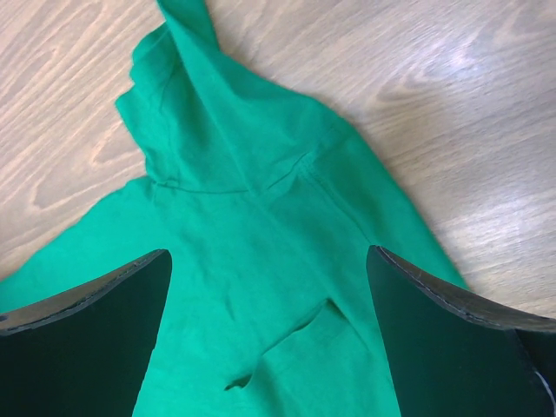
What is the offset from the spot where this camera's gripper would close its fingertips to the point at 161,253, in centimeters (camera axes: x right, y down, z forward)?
(-4.3, -0.2, -1.1)

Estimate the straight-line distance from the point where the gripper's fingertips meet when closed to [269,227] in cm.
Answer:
11.2

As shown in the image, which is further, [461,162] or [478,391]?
[461,162]

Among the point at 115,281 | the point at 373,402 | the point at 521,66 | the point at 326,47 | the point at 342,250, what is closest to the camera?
the point at 115,281

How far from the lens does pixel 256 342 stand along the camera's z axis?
29.5 cm

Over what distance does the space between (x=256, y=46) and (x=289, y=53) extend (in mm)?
24

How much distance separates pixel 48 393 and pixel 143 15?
260 mm

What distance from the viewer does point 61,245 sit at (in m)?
0.349

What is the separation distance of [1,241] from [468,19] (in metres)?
0.492

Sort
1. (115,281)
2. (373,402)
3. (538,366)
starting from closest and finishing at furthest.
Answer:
1. (538,366)
2. (115,281)
3. (373,402)

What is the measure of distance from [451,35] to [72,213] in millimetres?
348

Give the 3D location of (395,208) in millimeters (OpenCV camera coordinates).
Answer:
(75, -1, 223)

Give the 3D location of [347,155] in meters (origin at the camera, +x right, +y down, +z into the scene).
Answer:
(0.044, -0.036, 0.224)

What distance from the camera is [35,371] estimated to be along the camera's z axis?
6.8 cm

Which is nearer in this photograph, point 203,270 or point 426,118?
point 426,118

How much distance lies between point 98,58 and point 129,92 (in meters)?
0.042

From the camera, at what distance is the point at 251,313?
0.946 ft

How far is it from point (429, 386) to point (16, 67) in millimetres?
396

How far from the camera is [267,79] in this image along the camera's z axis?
230 mm

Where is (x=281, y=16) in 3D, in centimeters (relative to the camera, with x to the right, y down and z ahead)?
(0.1, -12.3, 21.6)

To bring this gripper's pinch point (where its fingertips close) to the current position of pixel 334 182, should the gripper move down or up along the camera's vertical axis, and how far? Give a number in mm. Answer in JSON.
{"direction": "up", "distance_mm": 39}

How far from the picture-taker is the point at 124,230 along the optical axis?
1.025ft

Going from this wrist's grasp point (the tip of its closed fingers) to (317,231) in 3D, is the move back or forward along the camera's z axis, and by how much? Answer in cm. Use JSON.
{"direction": "forward", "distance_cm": 9.8}

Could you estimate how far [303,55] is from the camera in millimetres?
218

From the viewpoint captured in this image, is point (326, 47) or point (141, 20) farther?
point (141, 20)

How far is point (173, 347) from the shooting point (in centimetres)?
33.2

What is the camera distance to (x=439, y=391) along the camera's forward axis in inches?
3.29
